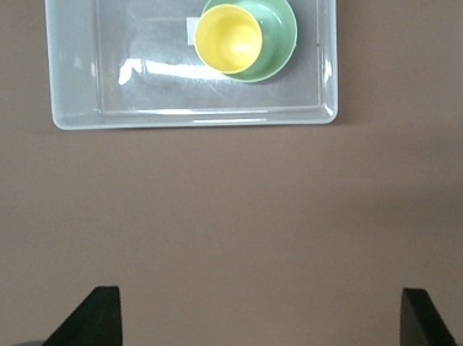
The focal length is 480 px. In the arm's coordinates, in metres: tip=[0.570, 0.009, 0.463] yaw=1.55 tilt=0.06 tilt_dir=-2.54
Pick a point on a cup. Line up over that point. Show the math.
Cup: pixel (227, 41)
Where the gripper would land: (296, 170)
Error right in the image ≈ -0.074 m
Error up in the image ≈ 0.158 m
Image right, in the arm's axes = (cos(yaw), sin(yaw)) = (cos(1.55), sin(1.55)) = (0.021, 1.000)
Image up, in the arm's axes = (-sin(yaw), cos(yaw)) = (-1.000, 0.021)
Move = error right * image right + error up * image up = -0.074 * (0.021, 1.000) + 0.158 * (-1.000, 0.021) = (-0.160, -0.071) m
Goal = tip + move = (0.570, 0.009) + (-0.160, -0.071) = (0.410, -0.062) m
Distance to move = sqrt((-0.160)^2 + (-0.071)^2) = 0.175 m
Lined up before the move (within 0.02 m)? 0.175 >= 0.02, so no
